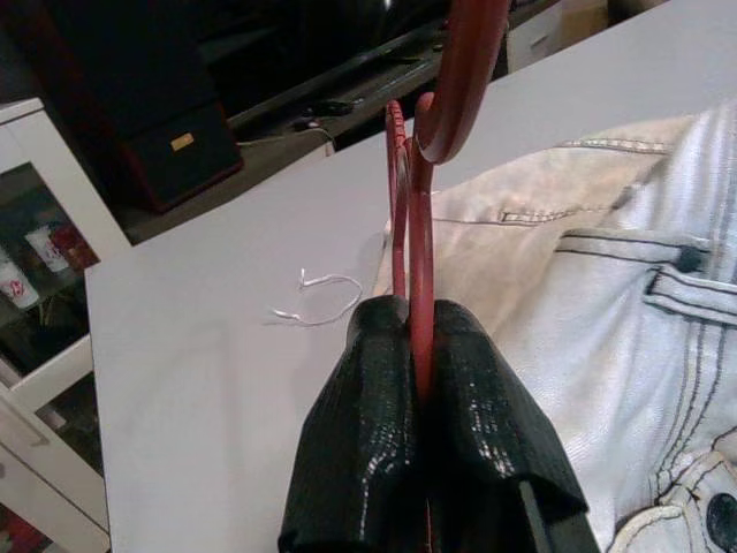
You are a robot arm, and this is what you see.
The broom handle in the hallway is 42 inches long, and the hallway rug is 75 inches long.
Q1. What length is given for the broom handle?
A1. 42 inches

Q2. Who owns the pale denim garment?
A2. I can't tell from the photo who owns it.

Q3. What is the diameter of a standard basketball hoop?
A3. 18 inches (about 46 cm)

Q4. Find the depth of the point near (x=138, y=110). (Unit: millimeters)
A4. About 856 mm.

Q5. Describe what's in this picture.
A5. A black gripper holds a curved red object above a white tabletop with a pale denim garment and a thin white string on it, with a white glass-fronted cabinet and dark furniture behind.

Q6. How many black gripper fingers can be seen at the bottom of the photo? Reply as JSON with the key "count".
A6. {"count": 2}

